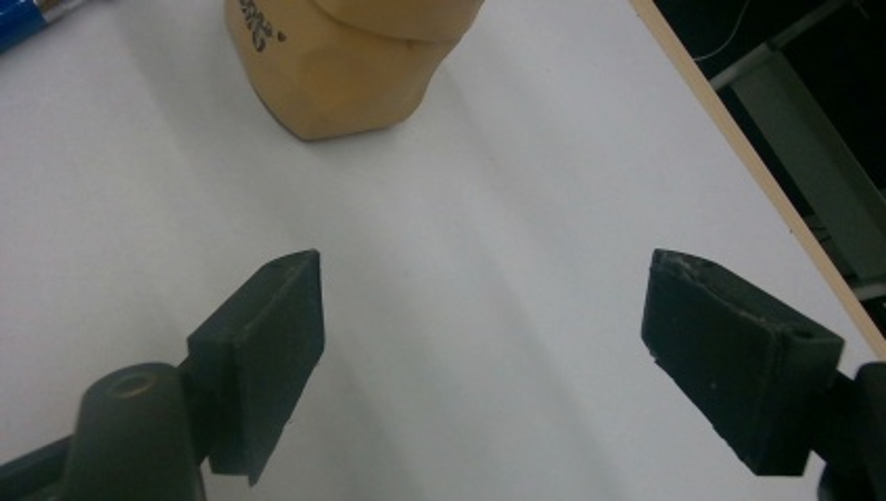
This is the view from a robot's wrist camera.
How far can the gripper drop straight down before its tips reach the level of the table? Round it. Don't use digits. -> Six centimetres.
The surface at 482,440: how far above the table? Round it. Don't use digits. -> Zero centimetres.
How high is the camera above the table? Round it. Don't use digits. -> Fifteen centimetres.
